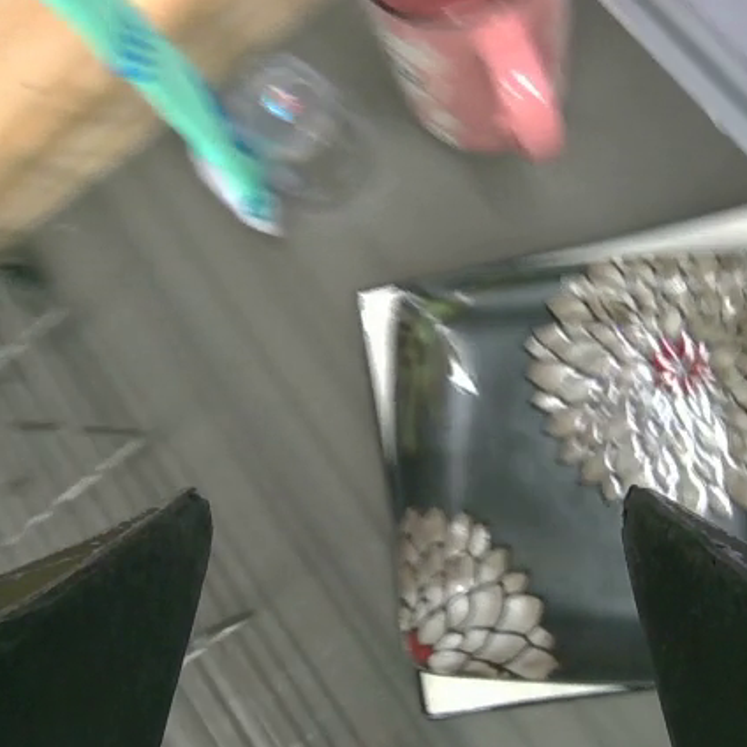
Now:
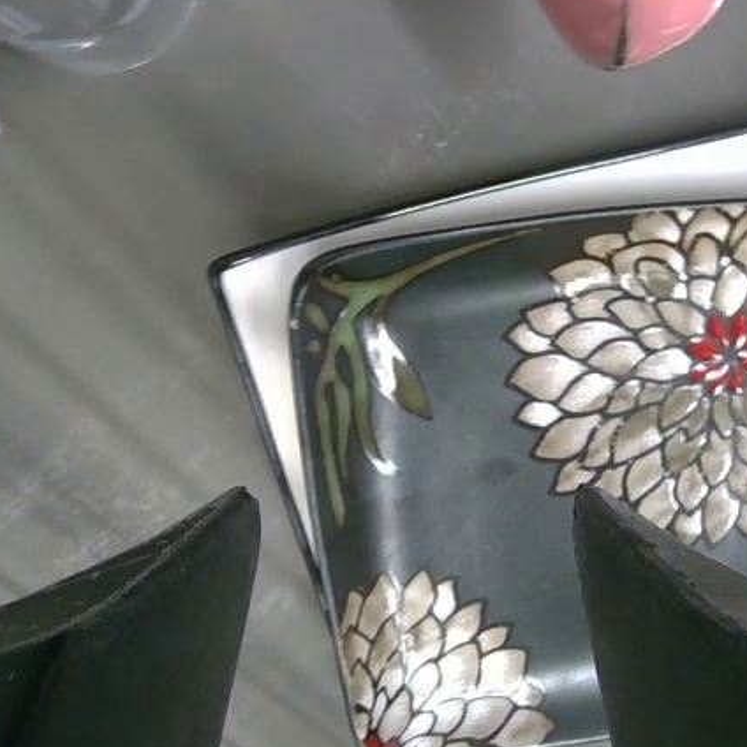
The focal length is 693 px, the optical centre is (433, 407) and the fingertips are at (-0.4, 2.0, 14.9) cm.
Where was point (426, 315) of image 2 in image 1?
[472, 327]
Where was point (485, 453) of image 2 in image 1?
[509, 427]
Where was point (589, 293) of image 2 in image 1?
[572, 317]
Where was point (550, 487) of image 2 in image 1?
[556, 456]
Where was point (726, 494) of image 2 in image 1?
[694, 476]
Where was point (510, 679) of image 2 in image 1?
[526, 620]
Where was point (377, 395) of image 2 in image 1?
[439, 377]
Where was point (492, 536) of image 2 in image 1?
[514, 493]
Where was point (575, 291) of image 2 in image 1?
[562, 316]
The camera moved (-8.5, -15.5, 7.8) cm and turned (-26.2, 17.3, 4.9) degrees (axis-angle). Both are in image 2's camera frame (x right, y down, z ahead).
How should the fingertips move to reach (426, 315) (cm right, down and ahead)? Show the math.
Same point in image 1: (472, 327)
Lens distortion: small
Corrected for the turn = (472, 327) rotated by (26.2, -17.3, -4.9) degrees = (218, -45)
Disparity in y = -45 - 315 = -360 px
Pixels from centre = -45 - 407 = -452 px
Depth = (focal length * move down - pixels from centre * move ahead) / disparity = (693 * (-15.5) - (-452) * 7.8) / (-360) = (-10741.5 - (-3525.6)) / (-360) = -7215.9 / (-360) = 20.0 cm
Right of the camera = (x - centre x) * depth / focal length = (426 - 433) * 20.0 / 693 = -0.2 cm
Down from the camera = (y - centre y) * depth / focal length = (315 - 407) * 20.0 / 693 = -2.7 cm
Offset = (right, down, depth) - fingertips = (-0.2, -2.7, 20.0) - (-0.4, 2.0, 14.9) = (0.2, -4.7, 5.1) cm
Would closing now pinch that exact spot? no
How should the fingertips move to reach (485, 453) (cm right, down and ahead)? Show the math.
Same point in image 1: (509, 427)
Lens distortion: small
Corrected for the turn = (509, 427) rotated by (26.2, -17.3, -4.9) degrees = (278, 88)
Disparity in y = 88 - 453 = -365 px
Pixels from centre = 88 - 407 = -319 px
Depth = (focal length * move down - pixels from centre * move ahead) / disparity = (693 * (-15.5) - (-319) * 7.8) / (-365) = (-10741.5 - (-2488.2)) / (-365) = -8253.3 / (-365) = 22.6 cm
Right of the camera = (x - centre x) * depth / focal length = (485 - 433) * 22.6 / 693 = 1.7 cm
Down from the camera = (y - centre y) * depth / focal length = (453 - 407) * 22.6 / 693 = 1.5 cm
Offset = (right, down, depth) - fingertips = (1.7, 1.5, 22.6) - (-0.4, 2.0, 14.9) = (2.1, -0.5, 7.7) cm
Would closing now pinch that exact spot? no
